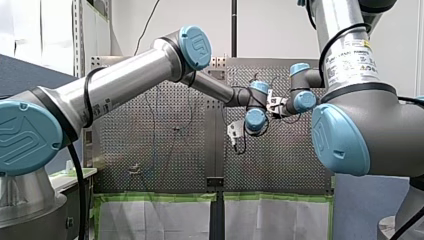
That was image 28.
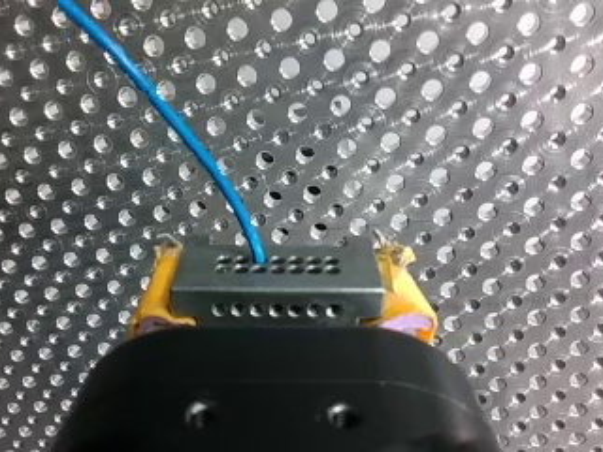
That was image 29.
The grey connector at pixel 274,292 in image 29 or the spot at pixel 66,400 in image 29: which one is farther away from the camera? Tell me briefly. Probably the spot at pixel 66,400 in image 29.
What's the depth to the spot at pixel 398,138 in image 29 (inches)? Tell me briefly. Around 10.3 in.
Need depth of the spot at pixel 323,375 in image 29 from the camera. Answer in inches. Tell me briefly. 3.1 in from the camera.
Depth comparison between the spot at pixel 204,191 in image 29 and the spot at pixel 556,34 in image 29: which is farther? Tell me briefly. Probably the spot at pixel 204,191 in image 29.
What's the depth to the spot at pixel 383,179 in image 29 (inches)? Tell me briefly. The depth is 10.7 in.
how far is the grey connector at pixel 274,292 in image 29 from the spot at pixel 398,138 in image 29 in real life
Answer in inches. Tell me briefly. Best guess: 6.6 in.
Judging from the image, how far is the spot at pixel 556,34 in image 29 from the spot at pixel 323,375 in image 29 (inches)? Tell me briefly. That's roughly 8.4 in.
